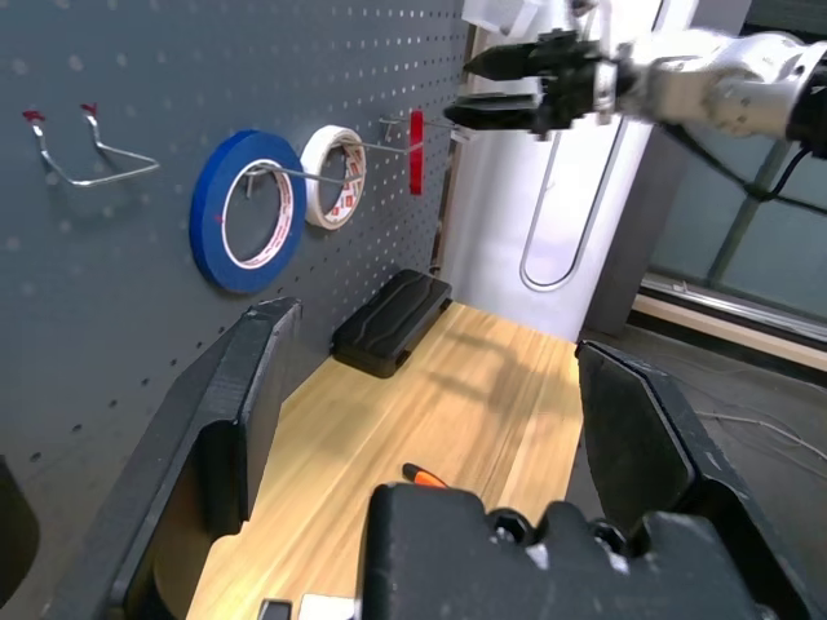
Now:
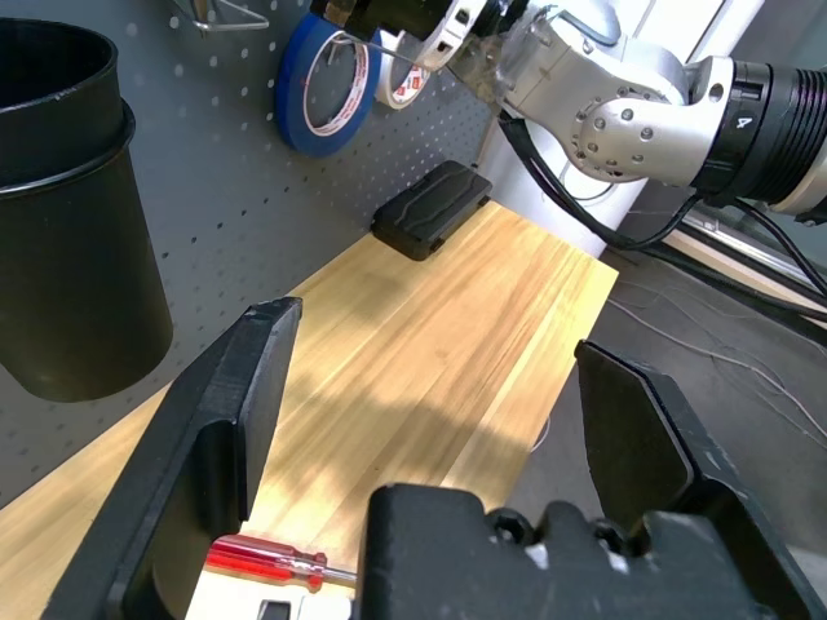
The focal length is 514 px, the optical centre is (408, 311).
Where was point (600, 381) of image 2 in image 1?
on the gripper
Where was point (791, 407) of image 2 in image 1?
[813, 457]
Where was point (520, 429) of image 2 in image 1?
hidden
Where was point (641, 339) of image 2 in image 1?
hidden
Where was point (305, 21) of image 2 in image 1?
[214, 157]
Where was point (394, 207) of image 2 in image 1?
[352, 326]
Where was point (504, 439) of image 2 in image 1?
hidden
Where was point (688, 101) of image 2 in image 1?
moved
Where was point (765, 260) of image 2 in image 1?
[741, 311]
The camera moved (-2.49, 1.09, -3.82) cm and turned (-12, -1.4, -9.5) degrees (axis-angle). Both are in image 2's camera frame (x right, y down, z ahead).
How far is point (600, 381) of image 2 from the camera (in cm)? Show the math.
In image 1: it moves with the camera, so can't triangulate
Depth by eye: about 11.7 cm
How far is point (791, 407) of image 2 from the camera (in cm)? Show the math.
In image 1: (813, 457)
Lens distortion: small
Without the rotation = (813, 457) rotated by (12, 1.4, 9.5) degrees = (793, 411)
Shift in y = 411 - 407 = 4 px, too small to triangulate
Depth by eye: about 158.2 cm
